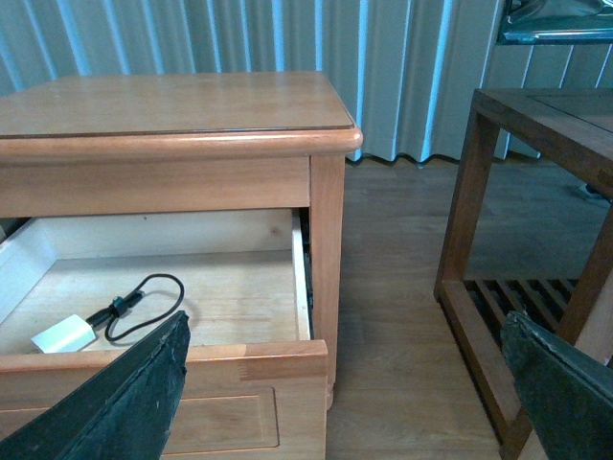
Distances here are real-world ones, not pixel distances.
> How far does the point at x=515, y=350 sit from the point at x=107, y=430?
91 mm
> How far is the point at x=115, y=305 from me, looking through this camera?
438 mm
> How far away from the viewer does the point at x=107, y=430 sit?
69 mm
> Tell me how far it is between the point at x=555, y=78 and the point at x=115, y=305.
1755 mm
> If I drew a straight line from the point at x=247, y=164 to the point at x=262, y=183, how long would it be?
27 mm
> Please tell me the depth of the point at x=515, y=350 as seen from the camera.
92 mm
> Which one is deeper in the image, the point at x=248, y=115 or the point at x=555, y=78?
the point at x=555, y=78
